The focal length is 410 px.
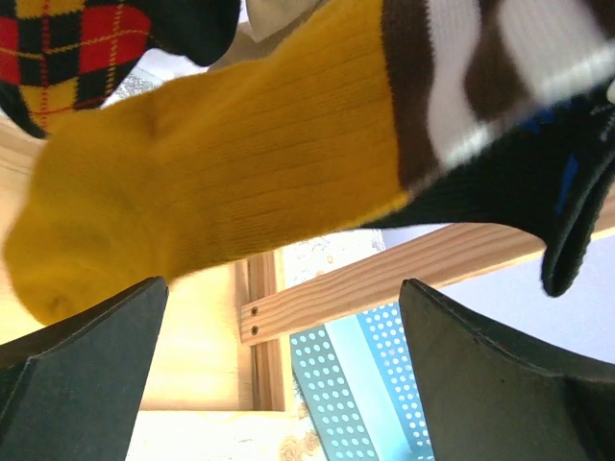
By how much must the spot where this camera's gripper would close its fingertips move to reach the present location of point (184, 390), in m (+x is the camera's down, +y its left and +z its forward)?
(0.139, 0.114, 0.255)

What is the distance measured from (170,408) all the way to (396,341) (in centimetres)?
39.4

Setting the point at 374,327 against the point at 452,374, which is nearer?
the point at 452,374

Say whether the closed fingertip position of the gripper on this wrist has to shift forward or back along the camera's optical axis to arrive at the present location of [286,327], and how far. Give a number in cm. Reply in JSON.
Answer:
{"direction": "forward", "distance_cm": 29.3}

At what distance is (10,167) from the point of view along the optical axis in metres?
0.348

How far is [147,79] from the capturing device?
52.9 centimetres

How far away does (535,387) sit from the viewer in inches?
2.79

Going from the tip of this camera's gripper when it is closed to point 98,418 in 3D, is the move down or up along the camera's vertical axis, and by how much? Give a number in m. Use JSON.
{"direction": "down", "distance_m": 0.024}

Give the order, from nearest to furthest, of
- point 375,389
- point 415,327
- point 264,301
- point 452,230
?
point 415,327
point 452,230
point 264,301
point 375,389

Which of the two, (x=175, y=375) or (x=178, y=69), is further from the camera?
(x=178, y=69)

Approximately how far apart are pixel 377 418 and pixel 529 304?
13.70 inches

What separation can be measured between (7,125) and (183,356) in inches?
10.33

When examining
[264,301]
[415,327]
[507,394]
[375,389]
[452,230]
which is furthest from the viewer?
[375,389]

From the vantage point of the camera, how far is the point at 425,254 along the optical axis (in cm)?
36.4

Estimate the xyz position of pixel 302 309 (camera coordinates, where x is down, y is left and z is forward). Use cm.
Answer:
(8.4, 0.6, 43.6)

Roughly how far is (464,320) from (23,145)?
378mm

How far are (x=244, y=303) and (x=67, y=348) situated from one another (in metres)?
0.431

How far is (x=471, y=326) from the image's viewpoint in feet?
0.324

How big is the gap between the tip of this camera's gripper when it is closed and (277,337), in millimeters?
322

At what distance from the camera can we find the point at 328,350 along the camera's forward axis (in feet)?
1.655

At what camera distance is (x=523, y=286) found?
0.763 meters

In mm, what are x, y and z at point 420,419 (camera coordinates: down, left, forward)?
(302, -180, 663)

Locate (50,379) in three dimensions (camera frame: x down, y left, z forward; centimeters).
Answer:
(2.8, 4.9, 7.5)

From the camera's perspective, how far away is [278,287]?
19.69 inches

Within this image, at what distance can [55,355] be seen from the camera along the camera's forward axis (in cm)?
7.7

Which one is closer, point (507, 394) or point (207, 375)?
point (507, 394)
